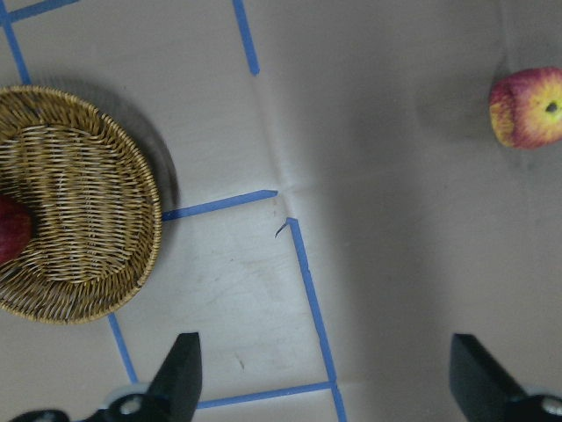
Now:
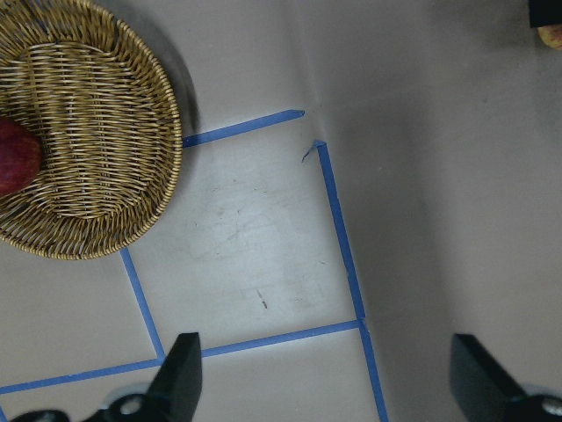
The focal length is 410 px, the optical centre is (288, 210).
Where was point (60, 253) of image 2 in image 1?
[48, 318]
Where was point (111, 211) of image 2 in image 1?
[97, 276]
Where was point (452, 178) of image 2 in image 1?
[416, 254]
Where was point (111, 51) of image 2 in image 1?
[98, 135]
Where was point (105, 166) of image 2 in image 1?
[92, 236]
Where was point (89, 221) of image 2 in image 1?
[76, 285]
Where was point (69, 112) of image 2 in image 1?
[59, 187]
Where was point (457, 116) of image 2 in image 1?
[420, 199]
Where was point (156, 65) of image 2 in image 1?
[138, 155]
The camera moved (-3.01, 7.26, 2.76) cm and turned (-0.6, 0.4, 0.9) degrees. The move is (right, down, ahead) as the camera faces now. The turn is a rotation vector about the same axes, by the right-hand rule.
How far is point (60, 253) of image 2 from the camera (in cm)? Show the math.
Same point in image 1: (48, 318)
Lens distortion: small
Without the rotation = (48, 318) rotated by (0.6, -0.4, -0.9) degrees = (47, 318)
Shift in y = 318 - 253 = 65 px
Pixels from centre = 318 - 210 = 108 px
Depth = (focal length * move down - pixels from centre * move ahead) / shift = (410 * 7.26 - 108 * 2.76) / 65 = (2976.6 - 298.08) / 65 = 2678.52 / 65 = 41.2 cm
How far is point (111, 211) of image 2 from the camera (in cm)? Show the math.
Same point in image 1: (97, 276)
Lens distortion: small
Without the rotation = (97, 276) rotated by (0.6, -0.4, -0.9) degrees = (95, 275)
Shift in y = 275 - 211 = 64 px
Pixels from centre = 275 - 210 = 65 px
Depth = (focal length * move down - pixels from centre * move ahead) / shift = (410 * 7.26 - 65 * 2.76) / 64 = (2976.6 - 179.4) / 64 = 2797.2 / 64 = 43.7 cm
